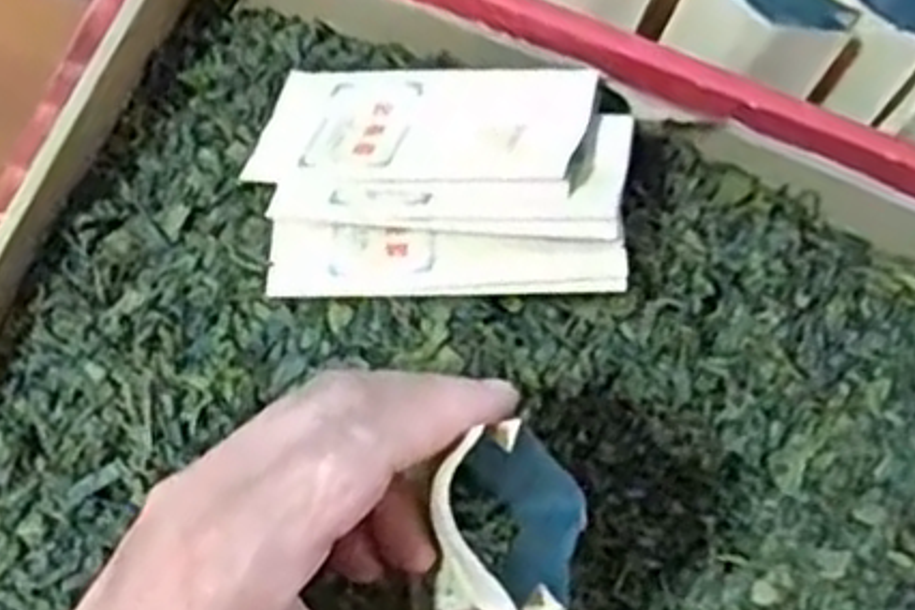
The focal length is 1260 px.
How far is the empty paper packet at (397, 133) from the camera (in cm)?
40.7
